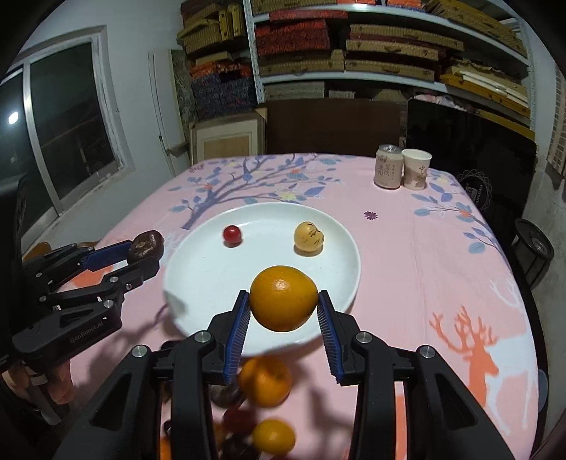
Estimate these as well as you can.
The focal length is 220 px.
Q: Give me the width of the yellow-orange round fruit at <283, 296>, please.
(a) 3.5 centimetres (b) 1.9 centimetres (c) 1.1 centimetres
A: (a) 3.5 centimetres
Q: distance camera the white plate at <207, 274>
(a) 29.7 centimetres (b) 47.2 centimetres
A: (a) 29.7 centimetres
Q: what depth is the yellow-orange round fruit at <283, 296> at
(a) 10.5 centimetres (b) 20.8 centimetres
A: (a) 10.5 centimetres
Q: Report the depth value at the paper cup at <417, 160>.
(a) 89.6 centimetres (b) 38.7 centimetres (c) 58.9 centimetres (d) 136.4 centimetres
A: (b) 38.7 centimetres
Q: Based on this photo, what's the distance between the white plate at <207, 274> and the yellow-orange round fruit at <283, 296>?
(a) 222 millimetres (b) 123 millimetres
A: (a) 222 millimetres
